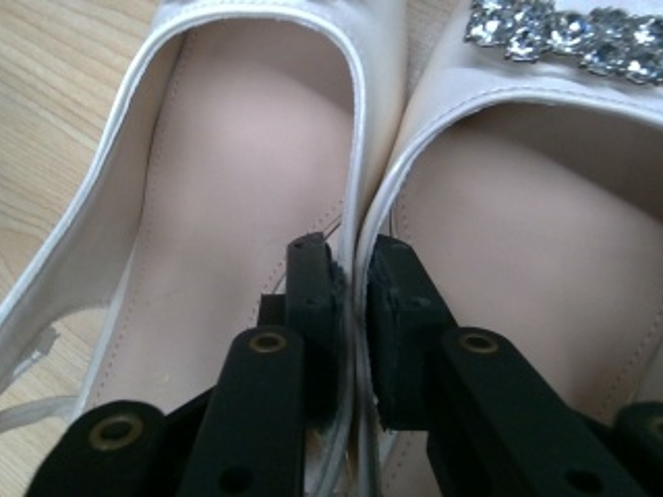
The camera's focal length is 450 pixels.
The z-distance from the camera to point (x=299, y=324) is 8 cm.
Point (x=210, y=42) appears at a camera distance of 13 cm.
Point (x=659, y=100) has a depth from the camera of 8 cm.
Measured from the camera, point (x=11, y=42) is 17 cm away.
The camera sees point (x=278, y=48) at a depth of 13 cm.
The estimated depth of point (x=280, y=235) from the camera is 14 cm.
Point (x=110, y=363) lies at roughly 16 cm from the camera.
